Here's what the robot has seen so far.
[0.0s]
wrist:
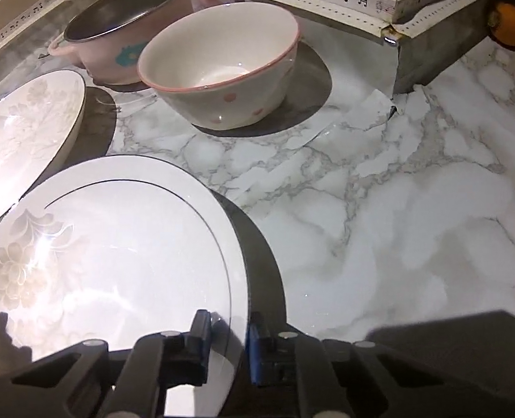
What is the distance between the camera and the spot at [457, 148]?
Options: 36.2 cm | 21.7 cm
21.7 cm
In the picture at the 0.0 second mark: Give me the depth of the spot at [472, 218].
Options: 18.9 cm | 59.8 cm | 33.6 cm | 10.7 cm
18.9 cm
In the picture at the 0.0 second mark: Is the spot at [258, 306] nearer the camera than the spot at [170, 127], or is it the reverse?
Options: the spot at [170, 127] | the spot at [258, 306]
the spot at [258, 306]
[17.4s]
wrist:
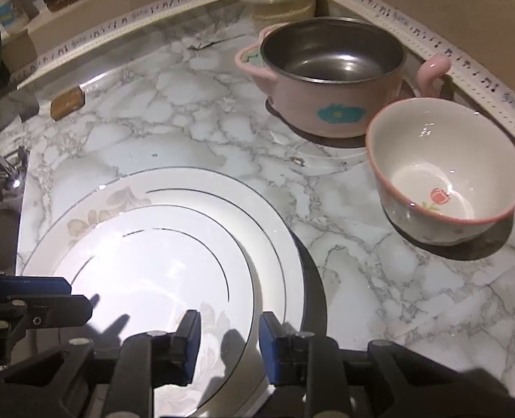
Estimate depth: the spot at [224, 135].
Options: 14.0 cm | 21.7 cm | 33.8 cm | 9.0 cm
33.8 cm
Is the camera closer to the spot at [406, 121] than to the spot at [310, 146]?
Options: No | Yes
Yes
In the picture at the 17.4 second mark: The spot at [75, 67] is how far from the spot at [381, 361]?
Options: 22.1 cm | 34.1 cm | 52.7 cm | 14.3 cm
52.7 cm
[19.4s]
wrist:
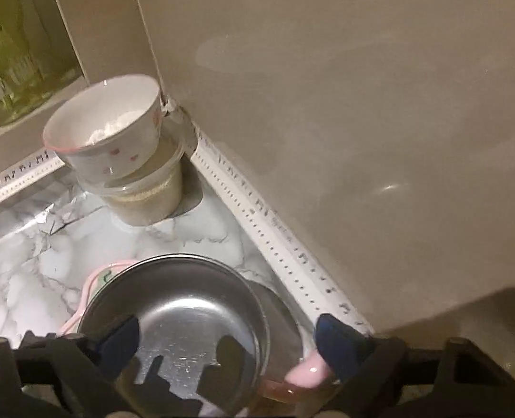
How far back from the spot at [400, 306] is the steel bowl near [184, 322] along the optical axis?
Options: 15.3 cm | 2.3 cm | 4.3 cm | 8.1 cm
8.1 cm
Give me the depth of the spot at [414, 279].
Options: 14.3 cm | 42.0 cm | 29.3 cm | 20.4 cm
14.3 cm
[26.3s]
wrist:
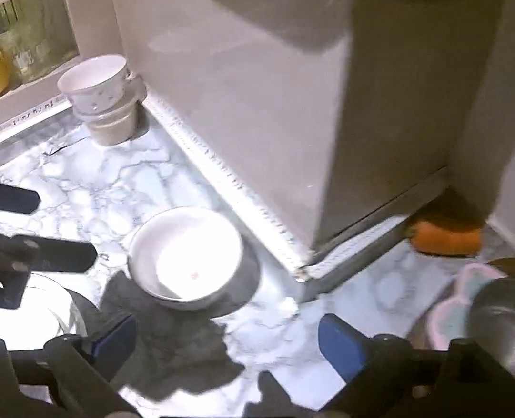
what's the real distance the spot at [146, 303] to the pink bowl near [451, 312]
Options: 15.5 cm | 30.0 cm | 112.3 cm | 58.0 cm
30.0 cm
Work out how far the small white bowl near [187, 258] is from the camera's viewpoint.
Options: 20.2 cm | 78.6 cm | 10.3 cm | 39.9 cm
39.9 cm
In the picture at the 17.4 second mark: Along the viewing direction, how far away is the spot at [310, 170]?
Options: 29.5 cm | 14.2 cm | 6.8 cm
29.5 cm
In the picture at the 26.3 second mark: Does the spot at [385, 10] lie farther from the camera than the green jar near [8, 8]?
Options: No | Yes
No
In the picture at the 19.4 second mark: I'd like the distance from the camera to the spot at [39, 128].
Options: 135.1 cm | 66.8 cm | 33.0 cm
33.0 cm
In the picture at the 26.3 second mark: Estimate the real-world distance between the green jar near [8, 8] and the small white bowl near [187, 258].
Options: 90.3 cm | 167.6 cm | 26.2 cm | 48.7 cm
48.7 cm
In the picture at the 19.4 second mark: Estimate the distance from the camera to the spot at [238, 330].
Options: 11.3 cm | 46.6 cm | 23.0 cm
23.0 cm
